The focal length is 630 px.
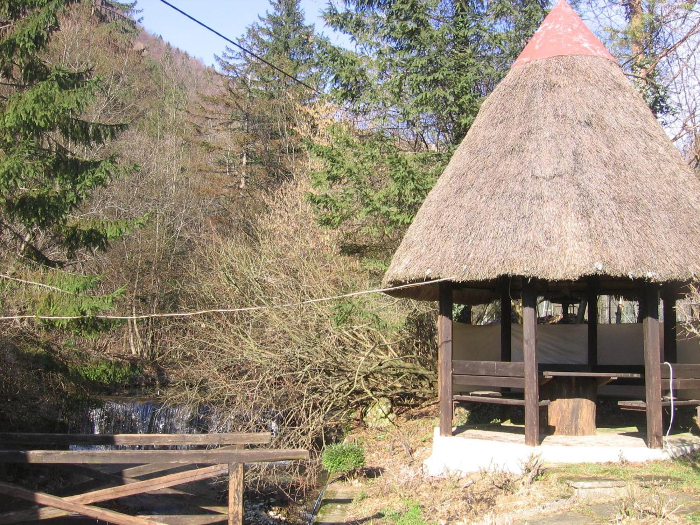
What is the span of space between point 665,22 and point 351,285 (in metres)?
9.96

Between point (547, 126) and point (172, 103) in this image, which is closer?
point (547, 126)

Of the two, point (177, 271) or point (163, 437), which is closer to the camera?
point (163, 437)

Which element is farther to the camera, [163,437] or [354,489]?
[354,489]

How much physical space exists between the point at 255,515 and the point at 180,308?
9502 mm

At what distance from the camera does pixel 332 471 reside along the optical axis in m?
9.67

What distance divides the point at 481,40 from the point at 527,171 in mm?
6790

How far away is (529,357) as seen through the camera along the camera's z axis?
25.9 feet

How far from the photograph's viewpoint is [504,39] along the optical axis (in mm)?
13562

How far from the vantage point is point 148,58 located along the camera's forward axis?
33.5m

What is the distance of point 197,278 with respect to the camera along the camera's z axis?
17.5 metres

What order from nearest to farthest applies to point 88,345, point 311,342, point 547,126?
point 547,126, point 311,342, point 88,345

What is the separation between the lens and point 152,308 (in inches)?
783

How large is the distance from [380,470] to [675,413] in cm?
481

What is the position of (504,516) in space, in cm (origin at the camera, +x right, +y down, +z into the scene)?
(159, 261, 645)

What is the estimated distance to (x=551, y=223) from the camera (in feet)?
24.8

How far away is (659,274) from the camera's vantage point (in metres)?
7.09

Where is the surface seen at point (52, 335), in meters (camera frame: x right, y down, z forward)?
(-7.53, 1.85, 15.85)

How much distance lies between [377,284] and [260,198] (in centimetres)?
1088

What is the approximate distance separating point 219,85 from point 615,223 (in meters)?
24.3

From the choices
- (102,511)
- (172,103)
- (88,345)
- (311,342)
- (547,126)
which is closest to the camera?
(102,511)

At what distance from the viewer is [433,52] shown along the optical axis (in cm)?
1302

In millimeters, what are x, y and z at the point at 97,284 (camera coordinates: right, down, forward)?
(-4136, 364, 10250)
